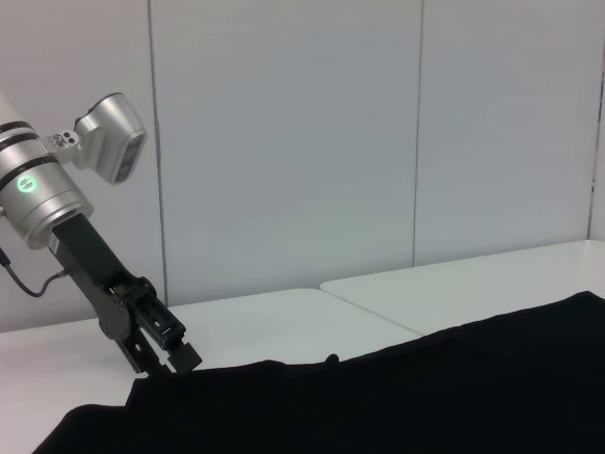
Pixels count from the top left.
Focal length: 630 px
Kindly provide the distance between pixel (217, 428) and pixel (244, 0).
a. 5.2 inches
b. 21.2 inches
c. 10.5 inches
b
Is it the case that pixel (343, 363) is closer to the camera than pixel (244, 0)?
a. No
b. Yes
b
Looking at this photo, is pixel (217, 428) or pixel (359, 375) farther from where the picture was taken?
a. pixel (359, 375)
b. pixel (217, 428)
a
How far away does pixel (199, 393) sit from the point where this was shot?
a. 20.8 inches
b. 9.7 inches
a
